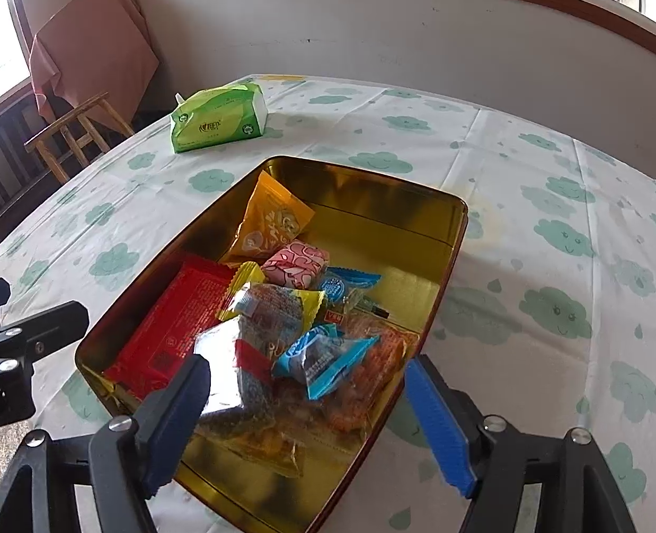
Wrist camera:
more remote of the spot at (x=50, y=282) and the tissue pack: The tissue pack.
camera proximity the spot at (x=40, y=167) vs the spot at (x=372, y=279): The spot at (x=372, y=279).
red packet (x, y): (x=178, y=321)
tin visible: YES.
the spot at (x=333, y=16) camera distance: 103.4 cm.
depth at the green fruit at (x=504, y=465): No green fruit in this image.
